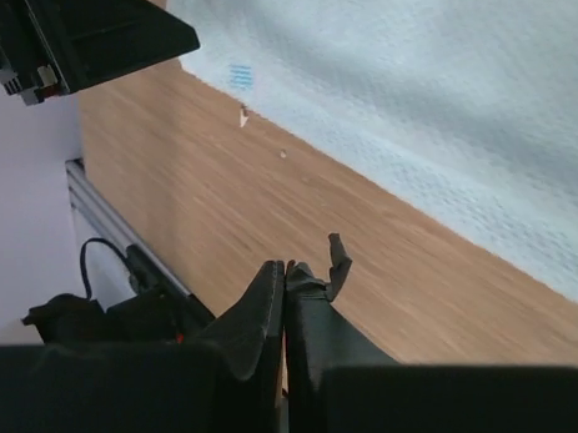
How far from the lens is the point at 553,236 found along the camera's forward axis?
206 millimetres

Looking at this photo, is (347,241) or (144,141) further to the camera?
(144,141)

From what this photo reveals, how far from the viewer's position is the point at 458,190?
0.769 feet

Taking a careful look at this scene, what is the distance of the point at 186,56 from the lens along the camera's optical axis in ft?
1.265

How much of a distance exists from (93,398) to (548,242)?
8.50 inches

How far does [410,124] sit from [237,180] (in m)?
0.174

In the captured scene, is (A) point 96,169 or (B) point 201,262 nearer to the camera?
(B) point 201,262

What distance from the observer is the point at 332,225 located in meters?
0.315

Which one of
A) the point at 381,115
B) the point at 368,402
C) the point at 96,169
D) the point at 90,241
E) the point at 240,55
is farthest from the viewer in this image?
the point at 90,241

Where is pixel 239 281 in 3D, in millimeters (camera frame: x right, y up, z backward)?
(-44, -57, -433)

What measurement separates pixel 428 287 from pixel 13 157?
0.617 meters

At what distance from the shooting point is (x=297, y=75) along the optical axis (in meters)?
0.295

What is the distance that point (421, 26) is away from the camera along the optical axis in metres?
0.223

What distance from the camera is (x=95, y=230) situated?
27.57 inches

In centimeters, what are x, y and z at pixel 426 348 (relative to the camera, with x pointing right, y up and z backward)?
(8.0, -7.7, -28.5)

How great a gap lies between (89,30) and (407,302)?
0.743 ft

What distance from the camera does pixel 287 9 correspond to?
285 millimetres

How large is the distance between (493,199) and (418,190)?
4.1 cm

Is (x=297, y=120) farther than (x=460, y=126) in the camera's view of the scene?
Yes

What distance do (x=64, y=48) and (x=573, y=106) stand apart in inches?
8.84

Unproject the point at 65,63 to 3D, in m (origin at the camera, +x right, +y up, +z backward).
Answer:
(-0.107, 0.074, -0.232)

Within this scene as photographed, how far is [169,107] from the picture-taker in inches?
17.14

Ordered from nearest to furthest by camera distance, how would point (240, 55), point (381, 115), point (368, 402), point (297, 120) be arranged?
point (368, 402)
point (381, 115)
point (297, 120)
point (240, 55)
